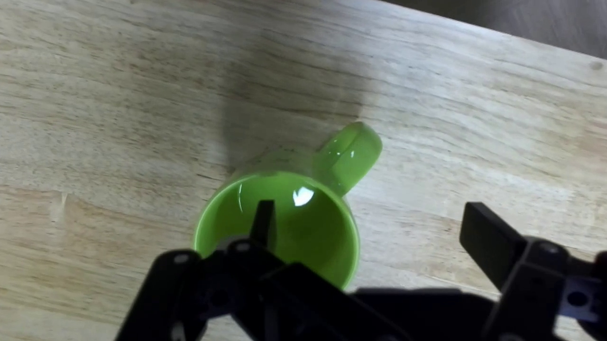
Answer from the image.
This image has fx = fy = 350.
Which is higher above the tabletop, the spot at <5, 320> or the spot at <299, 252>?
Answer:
spot at <299, 252>
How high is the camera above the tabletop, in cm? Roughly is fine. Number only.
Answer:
26
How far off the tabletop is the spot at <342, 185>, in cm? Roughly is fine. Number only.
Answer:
8
